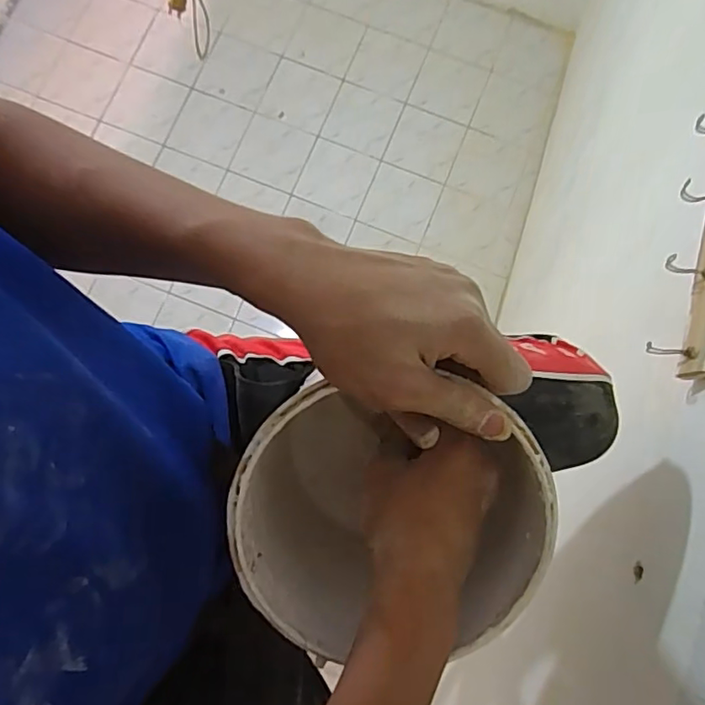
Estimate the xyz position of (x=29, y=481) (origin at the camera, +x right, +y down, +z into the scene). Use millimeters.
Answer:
(-128, 53, 236)

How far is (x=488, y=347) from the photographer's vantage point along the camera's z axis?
27.3cm

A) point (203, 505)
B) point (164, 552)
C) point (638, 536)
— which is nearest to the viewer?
point (164, 552)

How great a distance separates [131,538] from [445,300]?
0.215 m

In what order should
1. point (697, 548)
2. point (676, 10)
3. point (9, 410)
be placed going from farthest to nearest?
point (676, 10)
point (697, 548)
point (9, 410)

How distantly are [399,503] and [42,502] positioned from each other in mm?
175

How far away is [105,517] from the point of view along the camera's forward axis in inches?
11.51

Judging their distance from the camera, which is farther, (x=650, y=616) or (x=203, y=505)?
(x=650, y=616)

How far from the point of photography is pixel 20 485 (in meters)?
0.232

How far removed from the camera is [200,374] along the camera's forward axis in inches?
19.66

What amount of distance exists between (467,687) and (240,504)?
1.051 meters

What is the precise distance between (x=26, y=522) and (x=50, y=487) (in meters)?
0.017

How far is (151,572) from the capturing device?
350 millimetres

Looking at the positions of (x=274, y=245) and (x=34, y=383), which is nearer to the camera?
(x=34, y=383)

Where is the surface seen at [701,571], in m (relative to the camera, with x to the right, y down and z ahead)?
(0.309, 0.194, 0.466)

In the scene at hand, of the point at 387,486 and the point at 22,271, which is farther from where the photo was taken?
the point at 387,486

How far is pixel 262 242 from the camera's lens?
0.290 meters

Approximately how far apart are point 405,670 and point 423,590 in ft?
0.131

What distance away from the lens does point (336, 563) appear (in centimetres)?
45.2

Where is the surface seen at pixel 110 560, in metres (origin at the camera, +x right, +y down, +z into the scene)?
(-0.124, 0.109, 0.300)

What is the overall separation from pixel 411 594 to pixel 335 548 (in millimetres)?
177

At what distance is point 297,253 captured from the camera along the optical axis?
11.28 inches

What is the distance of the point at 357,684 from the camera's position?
0.904ft
